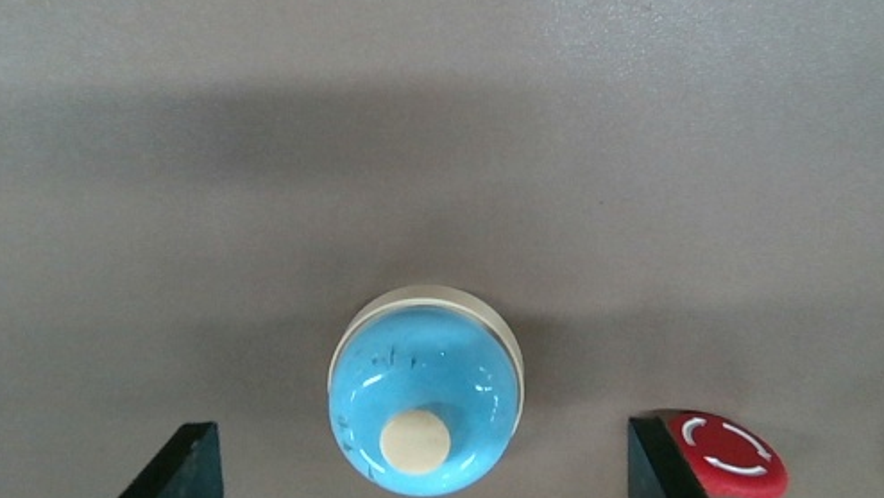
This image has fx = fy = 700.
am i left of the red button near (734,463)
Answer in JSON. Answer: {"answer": true}
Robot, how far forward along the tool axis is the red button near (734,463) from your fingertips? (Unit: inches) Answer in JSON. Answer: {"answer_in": 1.6}
